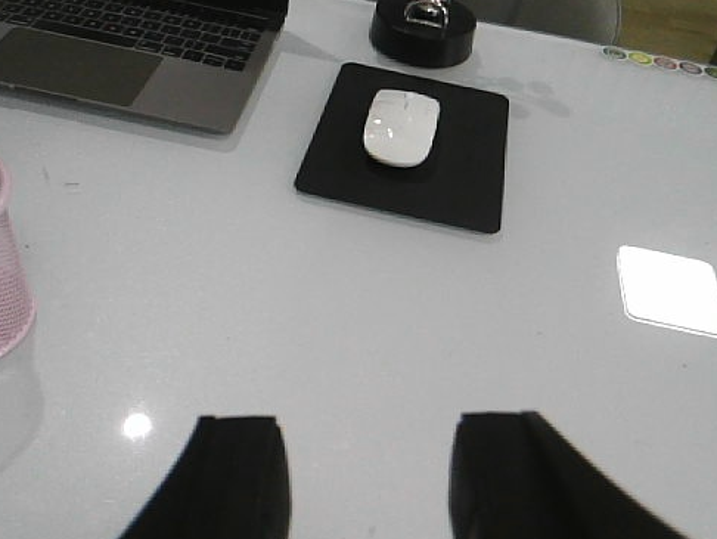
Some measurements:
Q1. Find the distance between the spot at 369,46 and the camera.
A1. 73.9 centimeters

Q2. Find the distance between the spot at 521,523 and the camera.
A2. 8.9 centimeters

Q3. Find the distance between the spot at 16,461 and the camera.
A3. 37.6 centimeters

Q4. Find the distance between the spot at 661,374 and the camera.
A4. 48.0 centimeters

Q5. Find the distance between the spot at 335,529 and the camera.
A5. 37.4 centimeters

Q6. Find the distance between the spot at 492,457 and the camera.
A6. 10.2 centimeters

